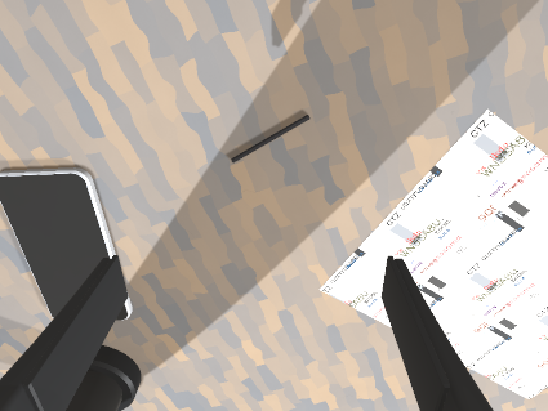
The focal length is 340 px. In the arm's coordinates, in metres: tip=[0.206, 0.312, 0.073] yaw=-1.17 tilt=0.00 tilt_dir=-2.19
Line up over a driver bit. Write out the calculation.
Driver bit: pixel (271, 138)
Going straight down, the gripper lands at: (270, 126)
Gap right in the picture ≈ 0.000 m
Gap up in the picture ≈ -0.008 m
Picture right, in the arm's axes = (cos(yaw), sin(yaw)) = (cos(-1.17), sin(-1.17)) = (0.390, -0.921)
Picture up, in the arm's axes = (-sin(yaw), cos(yaw)) = (0.921, 0.390)
Move = gap right · picture right + gap up · picture up = 0.000 · (0.390, -0.921) + (-0.008) · (0.921, 0.390) = (-0.007, -0.003) m
Target = tip + move = (0.206, 0.312) + (-0.007, -0.003) = (0.199, 0.309) m
Distance to move = √((-0.007)² + (-0.003)²) = 0.008 m
Already lined up (within 0.02 m)? 0.008 < 0.02, so yes
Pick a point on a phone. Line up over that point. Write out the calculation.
Phone: pixel (57, 228)
Going straight down, the gripper lands at: (270, 126)
Gap right in the picture ≈ -0.180 m
Gap up in the picture ≈ -0.087 m
Picture right, in the arm's axes = (cos(yaw), sin(yaw)) = (cos(-1.17), sin(-1.17)) = (0.390, -0.921)
Picture up, in the arm's axes = (-sin(yaw), cos(yaw)) = (0.921, 0.390)
Move = gap right · picture right + gap up · picture up = -0.180 · (0.390, -0.921) + (-0.087) · (0.921, 0.390) = (-0.150, 0.132) m
Target = tip + move = (0.206, 0.312) + (-0.150, 0.132) = (0.056, 0.444) m
Distance to move = √((-0.150)² + 0.132²) = 0.200 m
Already lined up (within 0.02 m)? 0.200 ≥ 0.02, so no
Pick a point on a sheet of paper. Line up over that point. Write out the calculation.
Sheet of paper: pixel (507, 260)
Going straight down, the gripper lands at: (270, 126)
Gap right in the picture ≈ 0.212 m
Gap up in the picture ≈ -0.126 m
Picture right, in the arm's axes = (cos(yaw), sin(yaw)) = (cos(-1.17), sin(-1.17)) = (0.390, -0.921)
Picture up, in the arm's axes = (-sin(yaw), cos(yaw)) = (0.921, 0.390)
Move = gap right · picture right + gap up · picture up = 0.212 · (0.390, -0.921) + (-0.126) · (0.921, 0.390) = (-0.033, -0.244) m
Target = tip + move = (0.206, 0.312) + (-0.033, -0.244) = (0.173, 0.068) m
Distance to move = √((-0.033)² + (-0.244)²) = 0.246 m
Already lined up (within 0.02 m)? 0.246 ≥ 0.02, so no
